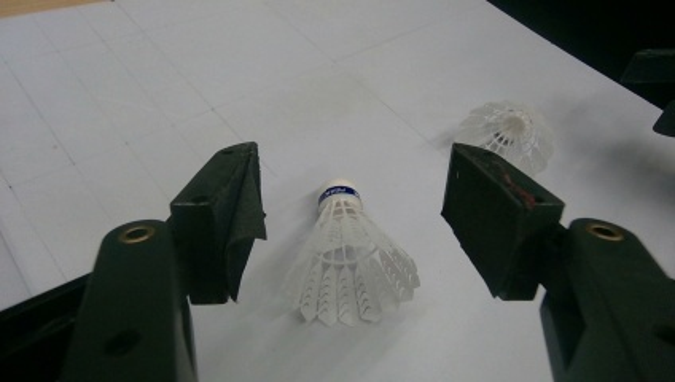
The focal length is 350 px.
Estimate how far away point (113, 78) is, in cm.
24.0
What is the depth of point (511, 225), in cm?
8.0
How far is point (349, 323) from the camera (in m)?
0.180
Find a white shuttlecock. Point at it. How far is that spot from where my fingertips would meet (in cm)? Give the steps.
Where the fingertips would meet: pixel (353, 176), depth ~ 10.8 cm
White shuttlecock: pixel (352, 279), depth ~ 19.4 cm
Ahead = object depth - fingertip depth = 19.4 - 10.8 = 8.6 cm
Right of the fingertips ~ 0.3 cm
Down from the fingertips ~ 5.4 cm
Straight-line distance = sqrt(ahead**2 + right**2 + down**2) = sqrt(8.6**2 + 0.3**2 + 5.4**2) = 10.2 cm
